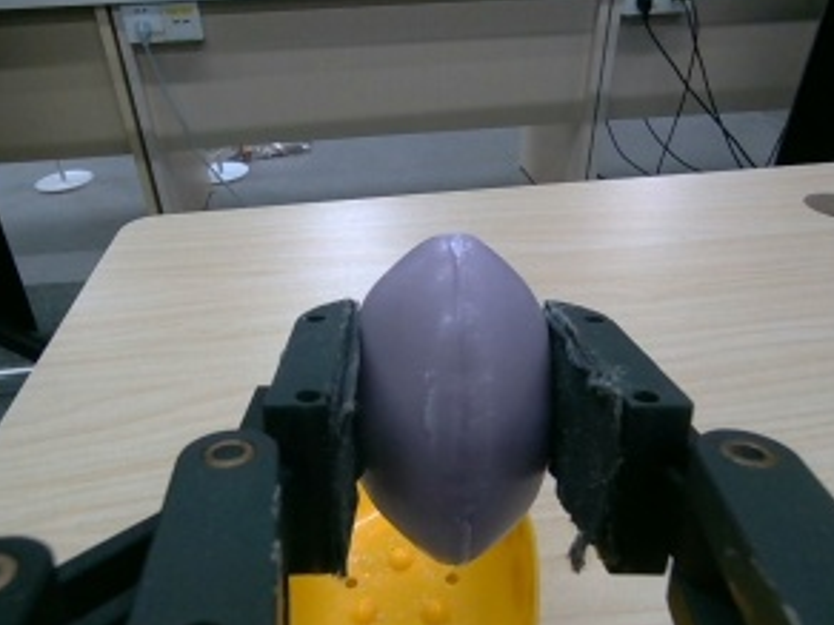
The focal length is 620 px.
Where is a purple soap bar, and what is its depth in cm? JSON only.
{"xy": [455, 352], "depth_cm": 8.3}
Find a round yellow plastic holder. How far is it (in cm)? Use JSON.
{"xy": [409, 600], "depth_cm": 18.3}
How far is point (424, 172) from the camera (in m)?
2.799
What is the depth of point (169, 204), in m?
2.063
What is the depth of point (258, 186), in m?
2.713
